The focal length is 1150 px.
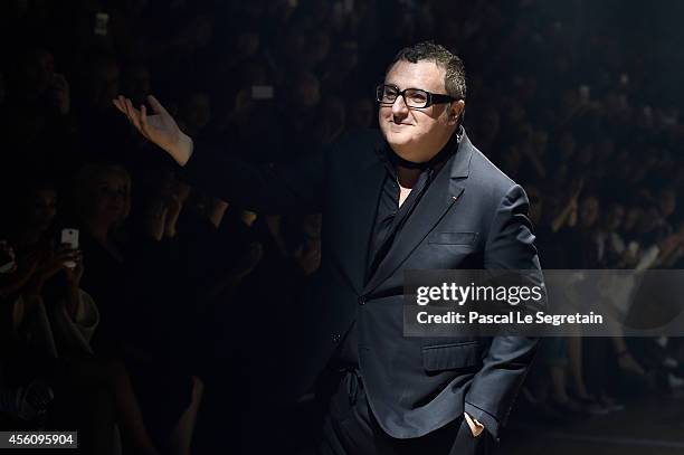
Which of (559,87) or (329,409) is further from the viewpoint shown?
(559,87)

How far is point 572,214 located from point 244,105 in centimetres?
284

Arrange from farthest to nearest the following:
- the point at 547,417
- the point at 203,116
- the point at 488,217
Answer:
the point at 547,417 > the point at 203,116 > the point at 488,217

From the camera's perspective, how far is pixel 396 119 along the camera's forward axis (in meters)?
2.96

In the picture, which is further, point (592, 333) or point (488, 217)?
point (592, 333)

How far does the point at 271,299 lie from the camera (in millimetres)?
5055

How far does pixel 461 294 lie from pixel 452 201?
0.24 metres

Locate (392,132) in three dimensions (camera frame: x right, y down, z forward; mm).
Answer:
(131, -245, 2979)

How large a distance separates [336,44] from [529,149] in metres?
1.70

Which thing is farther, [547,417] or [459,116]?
[547,417]

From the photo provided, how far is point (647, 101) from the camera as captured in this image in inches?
317

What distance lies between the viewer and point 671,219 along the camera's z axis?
7891 millimetres

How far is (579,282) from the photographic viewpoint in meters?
6.63

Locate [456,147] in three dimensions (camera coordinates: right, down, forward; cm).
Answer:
(31, -21, 308)

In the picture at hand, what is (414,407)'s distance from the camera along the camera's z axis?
2.98 metres

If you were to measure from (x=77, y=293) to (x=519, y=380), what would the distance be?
1.95 m

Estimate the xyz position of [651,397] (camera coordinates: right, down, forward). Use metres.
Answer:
(2.01, 1.10, 7.50)

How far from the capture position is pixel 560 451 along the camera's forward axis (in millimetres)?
6074

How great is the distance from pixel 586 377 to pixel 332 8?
9.67 feet

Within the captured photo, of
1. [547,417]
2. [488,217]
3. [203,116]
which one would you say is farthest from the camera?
[547,417]

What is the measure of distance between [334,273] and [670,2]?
682cm

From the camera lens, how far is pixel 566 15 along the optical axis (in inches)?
313

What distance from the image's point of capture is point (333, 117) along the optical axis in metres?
5.48
